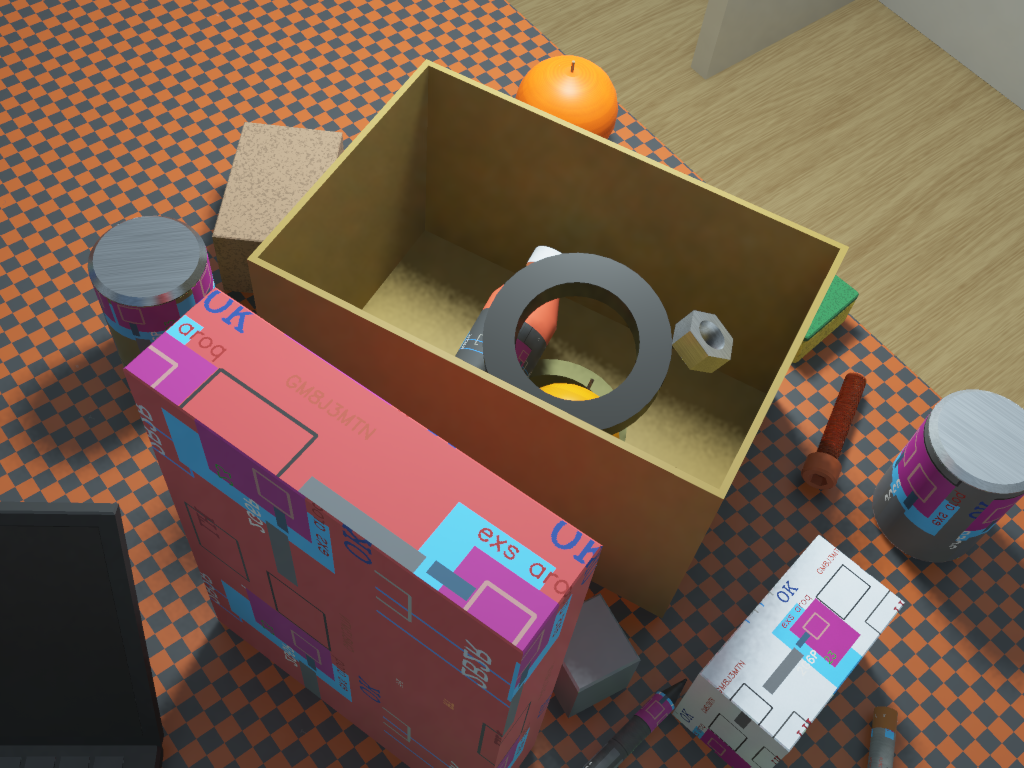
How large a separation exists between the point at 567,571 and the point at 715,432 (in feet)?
1.299

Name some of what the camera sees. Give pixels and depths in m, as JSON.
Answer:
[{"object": "bolt", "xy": [834, 435], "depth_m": 0.800}, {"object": "block", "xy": [594, 659], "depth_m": 0.663}]

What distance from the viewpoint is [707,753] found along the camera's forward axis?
0.692m

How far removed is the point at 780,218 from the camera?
70.3cm

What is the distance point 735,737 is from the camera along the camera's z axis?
2.153ft

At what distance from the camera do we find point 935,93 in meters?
2.163

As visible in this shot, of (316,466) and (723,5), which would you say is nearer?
(316,466)

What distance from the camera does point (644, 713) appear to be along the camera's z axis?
2.258ft

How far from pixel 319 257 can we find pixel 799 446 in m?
0.362

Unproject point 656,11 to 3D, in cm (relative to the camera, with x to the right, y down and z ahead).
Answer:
(28.3, -72.9, 222.8)

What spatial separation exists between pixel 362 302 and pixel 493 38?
32.3cm

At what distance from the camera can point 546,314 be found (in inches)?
29.68

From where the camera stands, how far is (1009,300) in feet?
6.235

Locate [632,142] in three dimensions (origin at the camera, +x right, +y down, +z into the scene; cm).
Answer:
(10.2, -20.5, 96.6)

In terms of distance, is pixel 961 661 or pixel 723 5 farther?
pixel 723 5

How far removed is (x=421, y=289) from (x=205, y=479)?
0.374 meters

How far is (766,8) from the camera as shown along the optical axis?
2.082 m

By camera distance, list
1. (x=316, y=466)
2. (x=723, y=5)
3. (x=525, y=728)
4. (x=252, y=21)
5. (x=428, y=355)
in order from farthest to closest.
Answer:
(x=723, y=5) > (x=252, y=21) > (x=428, y=355) > (x=525, y=728) > (x=316, y=466)
